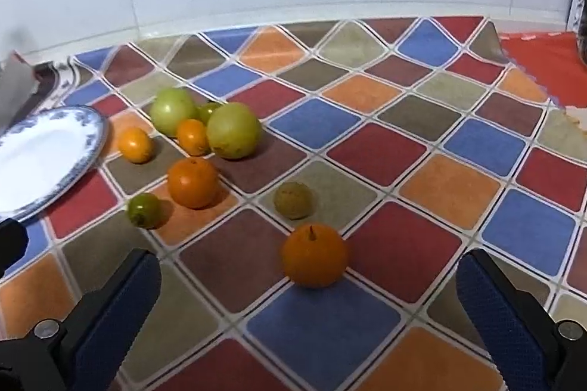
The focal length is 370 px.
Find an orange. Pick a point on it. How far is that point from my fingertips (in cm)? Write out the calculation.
Where the fingertips would meet: pixel (311, 243), depth ~ 12.9 cm
Orange: pixel (314, 253), depth ~ 20.7 cm
Forward = object depth - fingertip depth = 20.7 - 12.9 = 7.8 cm
Right of the fingertips ~ 0.2 cm
Down from the fingertips ~ 2.8 cm
Total distance = sqrt(forward**2 + right**2 + down**2) = sqrt(7.8**2 + 0.2**2 + 2.8**2) = 8.3 cm
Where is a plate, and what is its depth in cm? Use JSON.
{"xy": [33, 164], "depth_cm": 33.1}
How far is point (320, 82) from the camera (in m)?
0.43
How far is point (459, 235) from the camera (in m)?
0.24
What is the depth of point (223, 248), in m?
0.25
